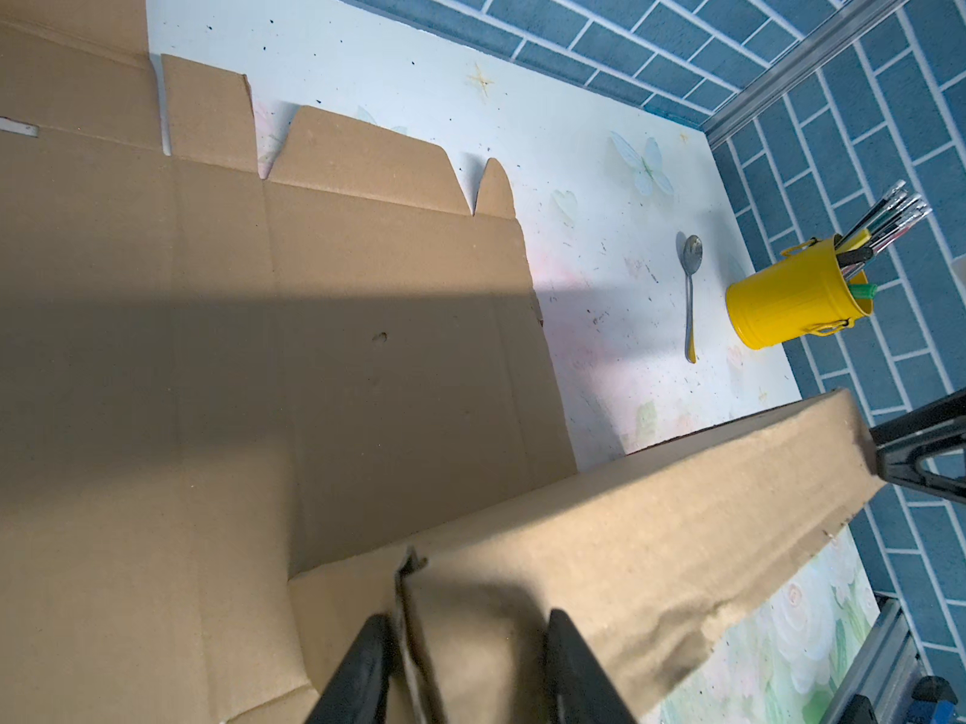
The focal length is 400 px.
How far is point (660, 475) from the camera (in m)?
0.131
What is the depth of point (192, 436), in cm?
20.5
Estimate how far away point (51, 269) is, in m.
0.193
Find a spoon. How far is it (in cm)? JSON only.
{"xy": [694, 250], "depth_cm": 51.1}
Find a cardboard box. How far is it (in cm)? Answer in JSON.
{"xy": [227, 375], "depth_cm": 22.0}
